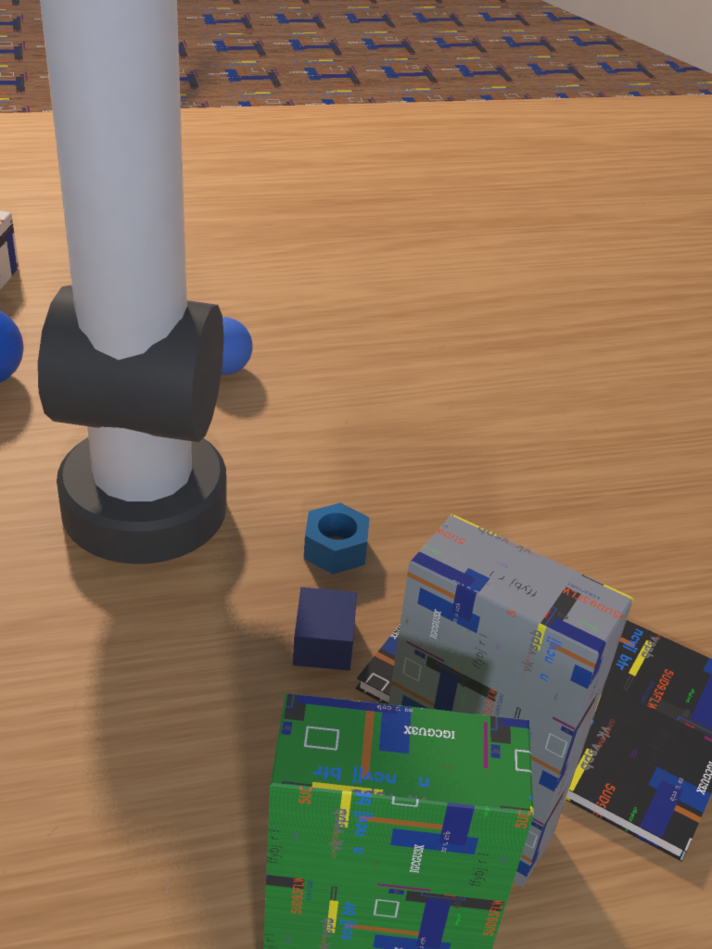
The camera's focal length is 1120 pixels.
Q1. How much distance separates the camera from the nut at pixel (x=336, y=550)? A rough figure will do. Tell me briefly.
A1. Somewhere near 674 millimeters.

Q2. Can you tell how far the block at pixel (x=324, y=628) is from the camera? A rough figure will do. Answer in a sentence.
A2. I'd say 620 millimeters.

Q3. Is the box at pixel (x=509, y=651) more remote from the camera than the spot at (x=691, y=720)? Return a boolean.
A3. False

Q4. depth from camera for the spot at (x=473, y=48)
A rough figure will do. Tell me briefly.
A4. Maybe 3737 millimeters.

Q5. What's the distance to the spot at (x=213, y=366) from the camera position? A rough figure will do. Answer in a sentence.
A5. The camera is 654 millimeters from the spot at (x=213, y=366).

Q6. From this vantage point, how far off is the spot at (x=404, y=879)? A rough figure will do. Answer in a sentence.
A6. That's 401 millimeters.

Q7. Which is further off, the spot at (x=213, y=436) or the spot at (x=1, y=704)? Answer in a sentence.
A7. The spot at (x=213, y=436) is the more distant one.

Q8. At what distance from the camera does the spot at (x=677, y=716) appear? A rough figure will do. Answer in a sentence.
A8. The camera is 610 millimeters from the spot at (x=677, y=716).

